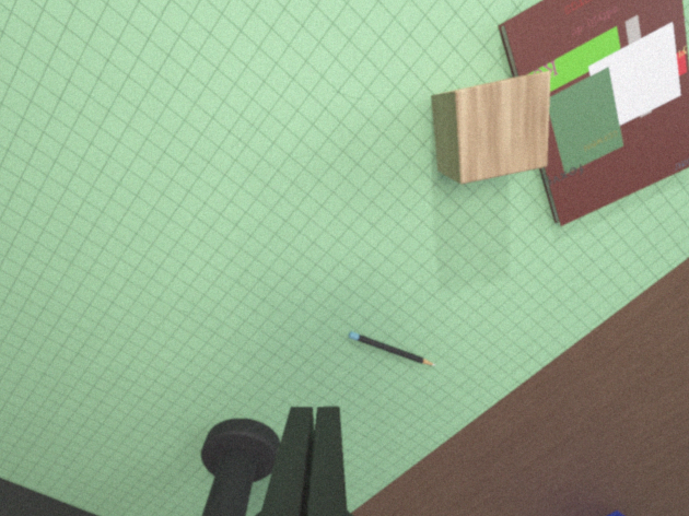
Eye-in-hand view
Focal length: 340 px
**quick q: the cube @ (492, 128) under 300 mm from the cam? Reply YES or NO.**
YES

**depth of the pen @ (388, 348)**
356 mm

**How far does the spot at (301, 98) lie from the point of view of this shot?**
265 mm

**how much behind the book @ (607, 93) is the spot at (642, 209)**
49 mm

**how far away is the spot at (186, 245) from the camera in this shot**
310 mm

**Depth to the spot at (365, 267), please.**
325 mm

